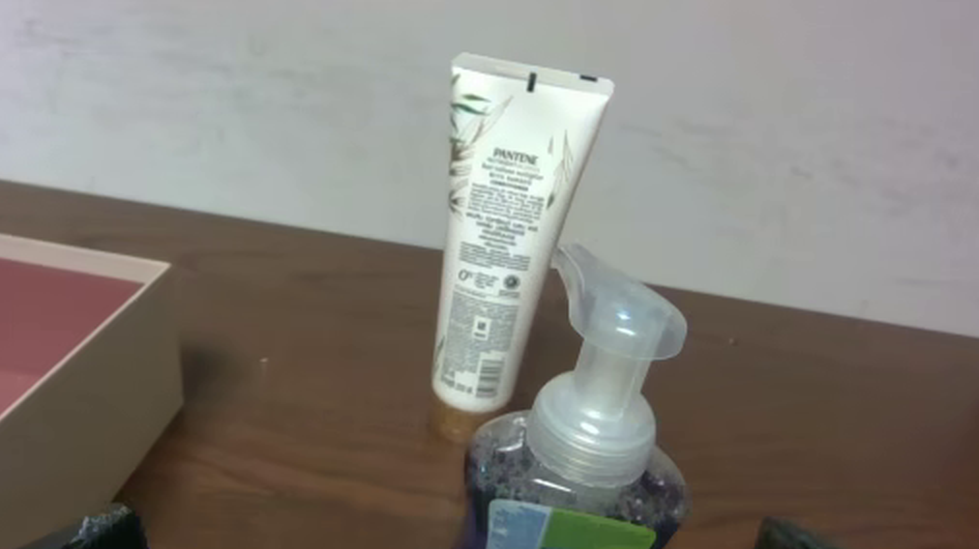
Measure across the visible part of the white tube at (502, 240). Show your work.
Real span ≈ 20.6 cm
Edges: (467, 439), (534, 66)
Apparent span = √((534 - 467)² + (439 - 66)²) = 379 px
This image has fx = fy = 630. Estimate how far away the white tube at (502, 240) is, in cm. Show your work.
Depth = focal length · real span / apparent span = 630 · 20.6 / 379 = 34.2 cm
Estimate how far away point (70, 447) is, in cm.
25.8
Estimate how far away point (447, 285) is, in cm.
34.3
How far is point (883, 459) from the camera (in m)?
0.418
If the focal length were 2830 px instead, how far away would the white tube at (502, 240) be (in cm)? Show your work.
Depth = focal length · real span / apparent span = 2830 · 20.6 / 379 = 153.8 cm
